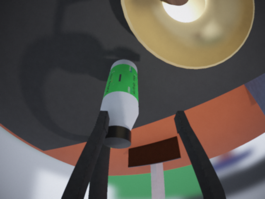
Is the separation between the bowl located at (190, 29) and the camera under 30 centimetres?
yes
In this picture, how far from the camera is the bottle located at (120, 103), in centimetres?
around 12.6 centimetres
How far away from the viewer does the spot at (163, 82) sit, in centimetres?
around 22.4 centimetres
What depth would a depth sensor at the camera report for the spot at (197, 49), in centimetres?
around 14.2 centimetres
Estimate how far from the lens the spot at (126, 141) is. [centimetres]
around 11.2 centimetres
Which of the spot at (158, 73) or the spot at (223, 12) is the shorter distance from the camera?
the spot at (223, 12)
